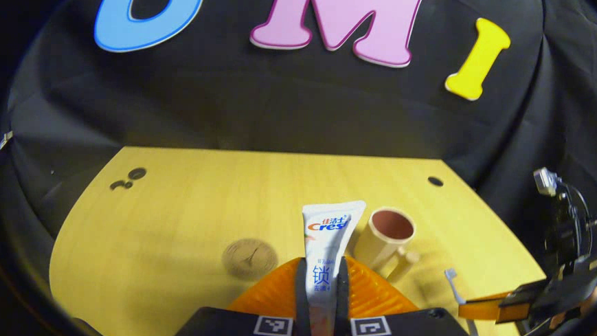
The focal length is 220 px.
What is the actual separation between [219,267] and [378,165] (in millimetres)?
528

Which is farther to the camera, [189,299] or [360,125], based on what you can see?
[360,125]

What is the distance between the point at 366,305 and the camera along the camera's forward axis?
76mm

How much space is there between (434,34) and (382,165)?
45.1 cm

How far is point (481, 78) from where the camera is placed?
0.419 meters

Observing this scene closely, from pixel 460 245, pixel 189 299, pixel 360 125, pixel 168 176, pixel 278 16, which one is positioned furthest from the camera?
pixel 360 125

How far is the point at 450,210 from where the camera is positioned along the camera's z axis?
494 mm

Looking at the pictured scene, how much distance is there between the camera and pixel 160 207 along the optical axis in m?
0.385

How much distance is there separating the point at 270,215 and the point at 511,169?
939 mm

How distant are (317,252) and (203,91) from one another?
451mm

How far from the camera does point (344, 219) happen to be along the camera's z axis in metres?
0.132

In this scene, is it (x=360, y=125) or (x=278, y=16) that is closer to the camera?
(x=278, y=16)

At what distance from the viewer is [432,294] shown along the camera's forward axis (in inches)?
10.56

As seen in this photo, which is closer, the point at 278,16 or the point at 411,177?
the point at 278,16

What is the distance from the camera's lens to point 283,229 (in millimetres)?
400

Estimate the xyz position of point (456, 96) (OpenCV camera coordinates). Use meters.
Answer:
(0.437, -0.231, 0.470)

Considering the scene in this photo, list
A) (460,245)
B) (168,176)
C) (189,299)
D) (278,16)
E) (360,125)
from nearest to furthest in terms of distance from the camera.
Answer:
(189,299) → (278,16) → (460,245) → (168,176) → (360,125)

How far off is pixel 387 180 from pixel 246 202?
1.230 feet

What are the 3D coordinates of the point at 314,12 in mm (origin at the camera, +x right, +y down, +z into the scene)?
(20, -341, 325)

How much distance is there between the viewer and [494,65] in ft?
1.255

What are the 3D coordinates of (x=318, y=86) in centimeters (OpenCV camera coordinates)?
(4.0, -20.4, 45.2)

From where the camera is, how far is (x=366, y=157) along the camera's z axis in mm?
643

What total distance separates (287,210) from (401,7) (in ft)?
1.815
